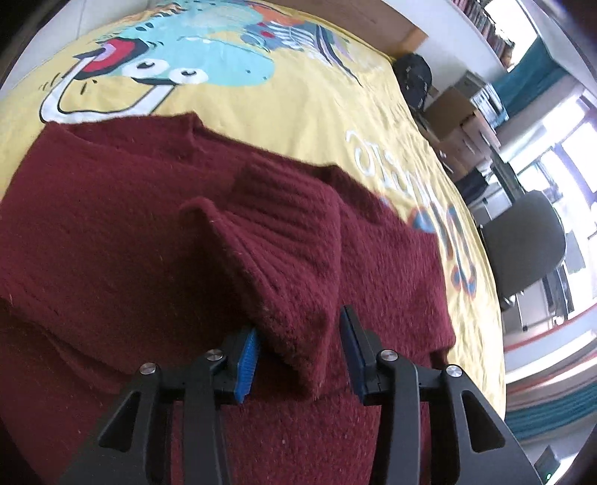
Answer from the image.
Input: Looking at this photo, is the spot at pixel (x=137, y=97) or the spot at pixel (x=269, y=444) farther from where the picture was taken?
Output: Between the spot at pixel (x=137, y=97) and the spot at pixel (x=269, y=444), the more distant from the lens is the spot at pixel (x=137, y=97).
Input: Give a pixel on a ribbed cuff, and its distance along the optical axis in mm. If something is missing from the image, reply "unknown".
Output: (x=284, y=239), 132mm
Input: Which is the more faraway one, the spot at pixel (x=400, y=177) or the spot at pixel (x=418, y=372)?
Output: In terms of distance to the camera, between the spot at pixel (x=400, y=177) and the spot at pixel (x=418, y=372) the larger belongs to the spot at pixel (x=400, y=177).
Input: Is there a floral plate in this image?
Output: no
